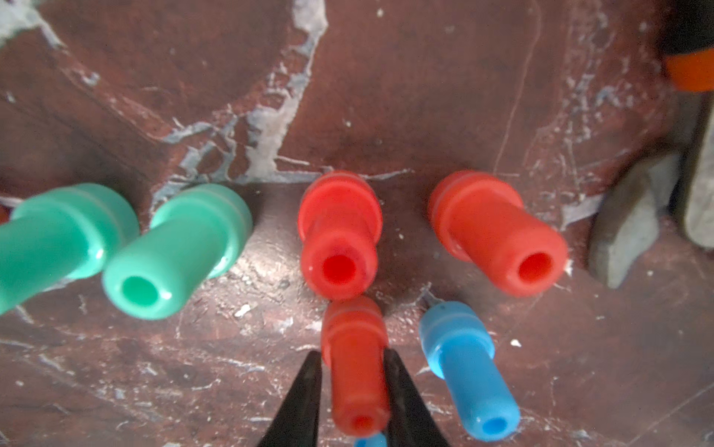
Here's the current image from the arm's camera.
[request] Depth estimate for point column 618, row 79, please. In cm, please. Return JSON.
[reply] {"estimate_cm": 7.8}
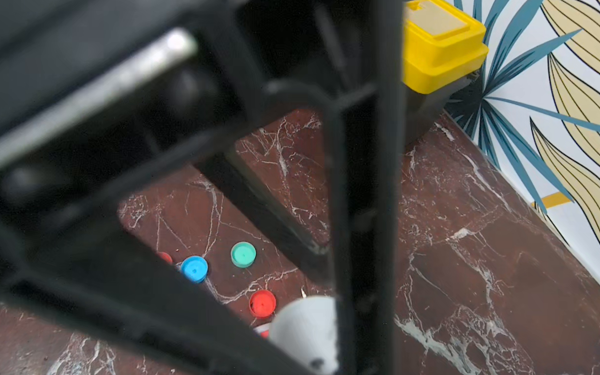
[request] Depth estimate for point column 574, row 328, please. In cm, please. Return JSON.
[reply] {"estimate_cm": 39.4}
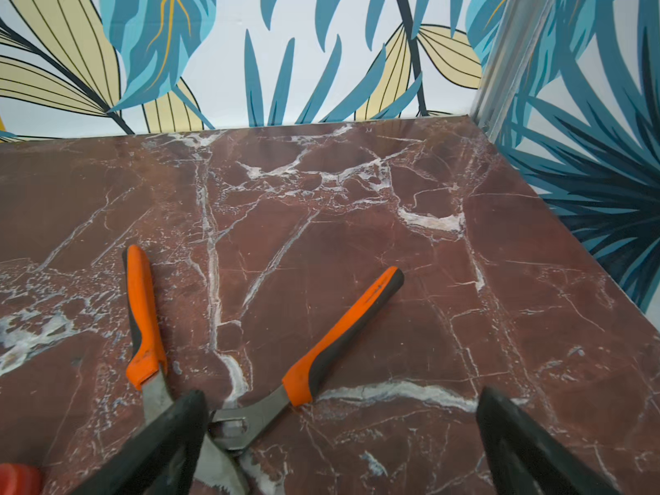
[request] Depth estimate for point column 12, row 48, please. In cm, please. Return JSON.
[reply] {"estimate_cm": 32.7}
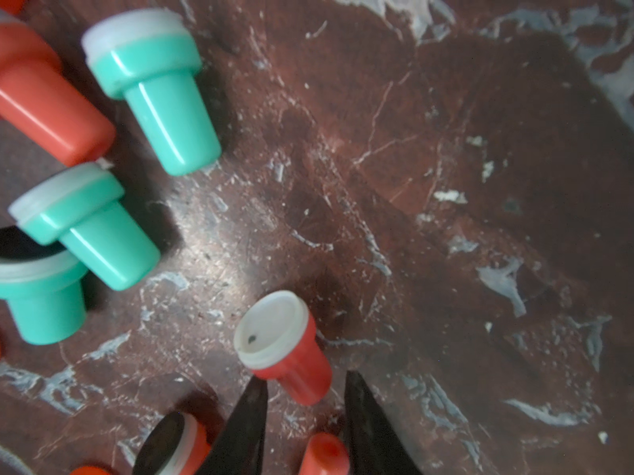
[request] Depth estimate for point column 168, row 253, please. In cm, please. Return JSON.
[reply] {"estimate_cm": 9.7}
